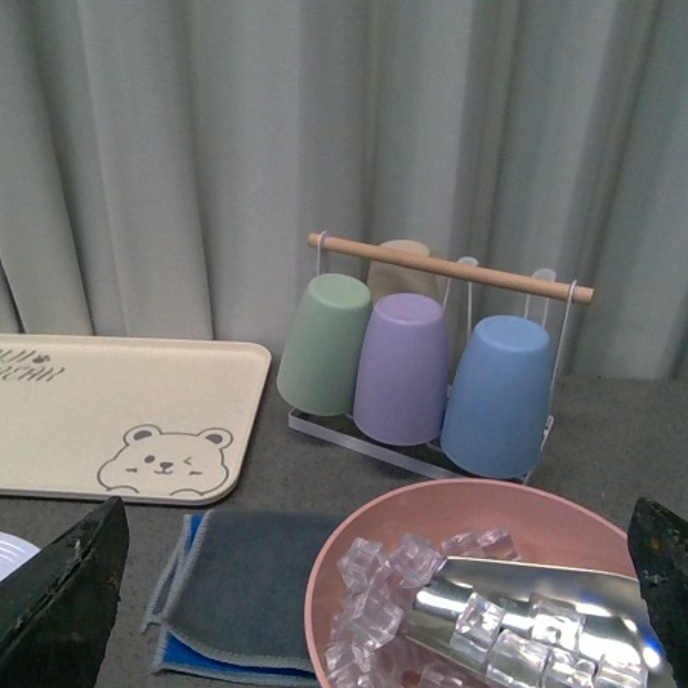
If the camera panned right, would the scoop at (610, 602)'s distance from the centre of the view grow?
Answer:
no
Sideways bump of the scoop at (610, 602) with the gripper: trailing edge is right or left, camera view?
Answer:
left
